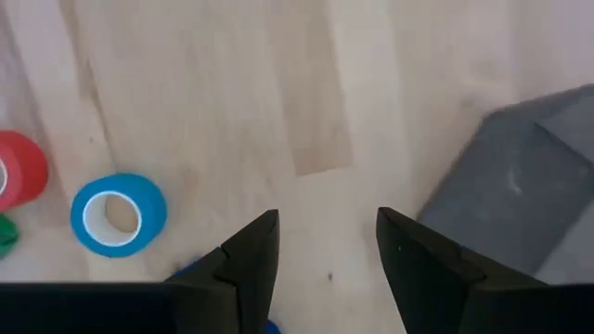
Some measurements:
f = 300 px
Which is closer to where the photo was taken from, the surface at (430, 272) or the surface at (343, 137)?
The surface at (430, 272)
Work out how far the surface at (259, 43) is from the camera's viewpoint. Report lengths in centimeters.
Around 23.1cm
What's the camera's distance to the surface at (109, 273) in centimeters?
Around 25.1cm
